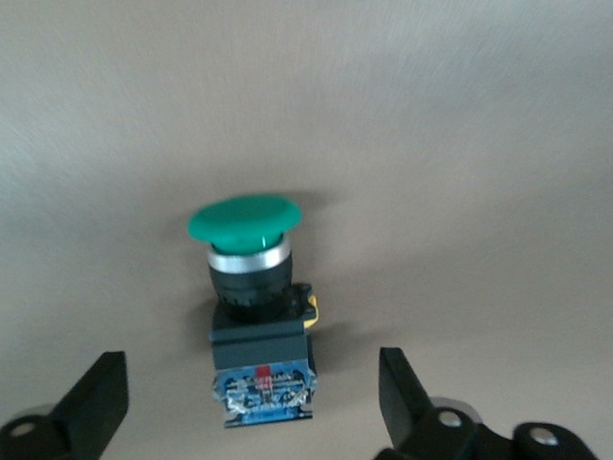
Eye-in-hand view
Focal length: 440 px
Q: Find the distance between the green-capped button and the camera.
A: 14.2 cm
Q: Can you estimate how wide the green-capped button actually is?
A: 3.7 cm
